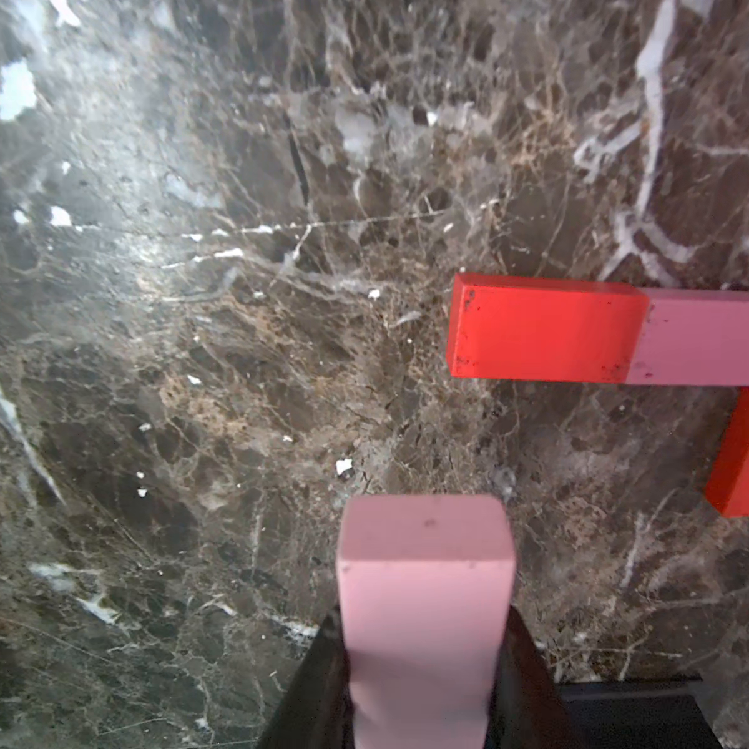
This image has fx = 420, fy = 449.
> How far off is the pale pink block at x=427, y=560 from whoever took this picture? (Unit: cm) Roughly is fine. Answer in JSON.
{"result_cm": 7}
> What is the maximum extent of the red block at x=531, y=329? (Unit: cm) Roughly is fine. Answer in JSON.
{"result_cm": 6}
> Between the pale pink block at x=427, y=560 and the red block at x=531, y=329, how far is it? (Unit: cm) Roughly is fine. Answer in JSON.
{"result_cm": 9}
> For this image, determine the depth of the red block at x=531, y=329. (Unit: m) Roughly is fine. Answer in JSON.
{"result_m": 0.13}
